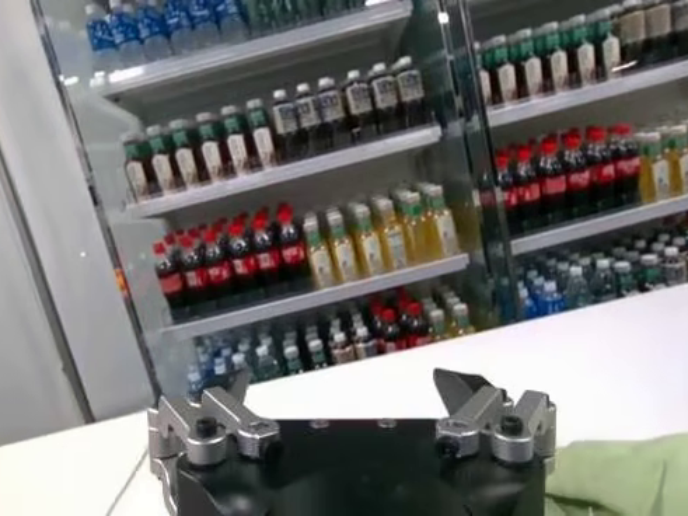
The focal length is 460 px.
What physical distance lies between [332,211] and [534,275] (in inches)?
25.96

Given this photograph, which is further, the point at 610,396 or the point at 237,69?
the point at 237,69

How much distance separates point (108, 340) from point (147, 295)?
853 mm

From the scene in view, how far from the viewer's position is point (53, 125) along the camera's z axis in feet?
5.739

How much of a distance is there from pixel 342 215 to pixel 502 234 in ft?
1.488

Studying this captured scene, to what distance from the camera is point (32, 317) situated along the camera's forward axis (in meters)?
1.879

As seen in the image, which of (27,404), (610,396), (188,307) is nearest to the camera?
(610,396)

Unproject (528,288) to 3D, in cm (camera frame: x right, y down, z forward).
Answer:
(56.2, 9.2, 144.3)

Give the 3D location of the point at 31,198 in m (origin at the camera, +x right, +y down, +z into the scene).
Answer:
(-1.269, -0.242, 1.793)

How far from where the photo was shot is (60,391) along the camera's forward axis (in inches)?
76.79

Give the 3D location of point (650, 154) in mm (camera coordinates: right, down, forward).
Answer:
(860, -289, 1348)

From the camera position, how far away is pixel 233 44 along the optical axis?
123.9 centimetres

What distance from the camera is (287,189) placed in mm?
1522

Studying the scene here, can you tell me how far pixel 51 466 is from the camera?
506mm

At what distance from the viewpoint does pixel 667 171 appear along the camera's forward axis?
1355 millimetres

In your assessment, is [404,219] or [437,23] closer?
[437,23]

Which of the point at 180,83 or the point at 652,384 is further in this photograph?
the point at 180,83

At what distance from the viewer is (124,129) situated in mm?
1296

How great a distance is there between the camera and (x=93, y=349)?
1932 mm

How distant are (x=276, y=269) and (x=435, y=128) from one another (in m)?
0.584

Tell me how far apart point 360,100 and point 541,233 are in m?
0.623

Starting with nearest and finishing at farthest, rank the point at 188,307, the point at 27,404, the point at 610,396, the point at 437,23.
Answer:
the point at 610,396 → the point at 437,23 → the point at 188,307 → the point at 27,404

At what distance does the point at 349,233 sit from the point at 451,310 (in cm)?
37.8
